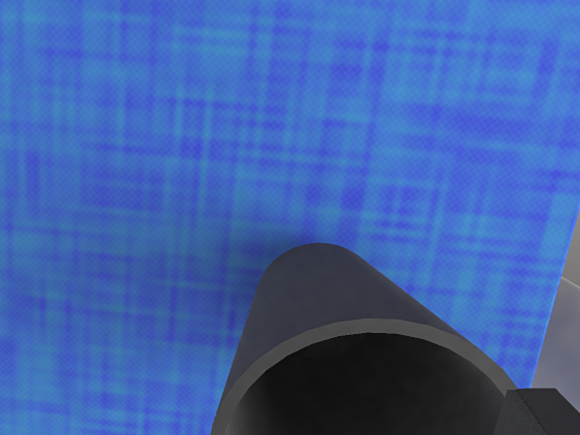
Query: How far off is the cup from the hand's fingertips?
Result: Estimated at 10.8cm.
Query: Under 7cm from my fingertips to the spot at pixel (14, 180)? Yes or no?
Result: no
Query: For alignment with the spot at pixel (288, 407), what lateral step should the arm take?
Result: Roughly 2.4cm to the right for the spot at pixel (288, 407).
Query: From the wrist camera view, how far is the spot at pixel (302, 195) from the fingertips?
Result: About 12.0cm straight-line.
Query: Ignoring left-right and up-down, how far ahead of the fingers along the approach axis is the spot at pixel (288, 407)?
Result: Approx. 6.4cm.
